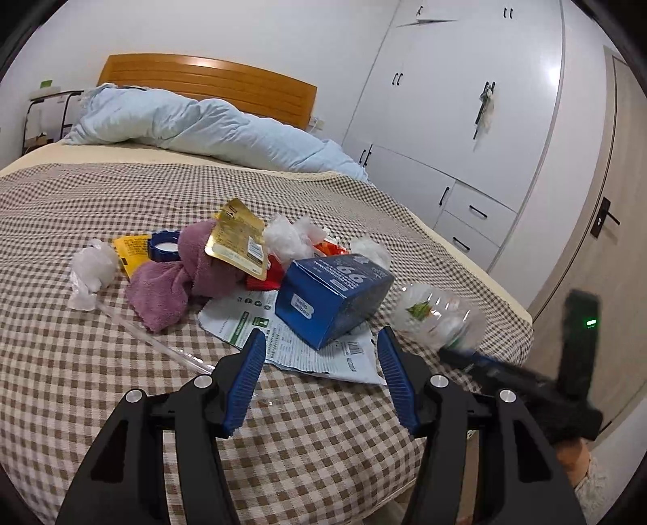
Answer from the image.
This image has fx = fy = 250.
Please determine how far apart the surface at (278, 371) and the surface at (304, 219) are.
Answer: 0.211 m
Find the depth of the surface at (468, 117).
Answer: 1.065 m
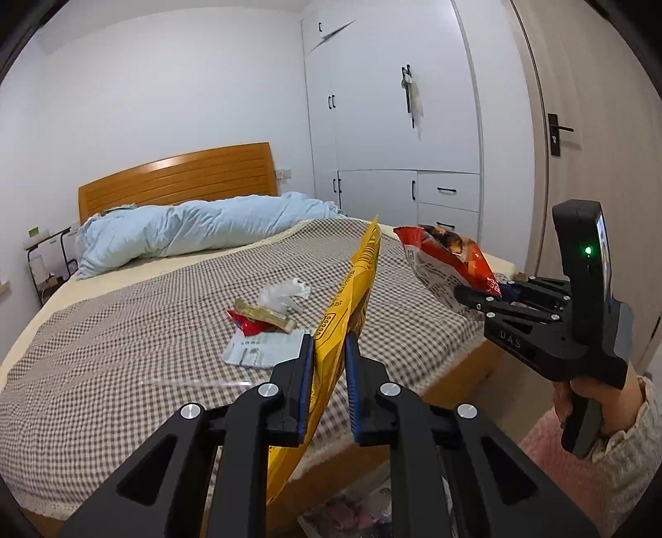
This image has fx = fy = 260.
Please determine how far apart the surface at (527, 263) and the surface at (344, 85) are.
Answer: 1.811 m
Find the depth of the surface at (469, 157).
Answer: 1.064 m
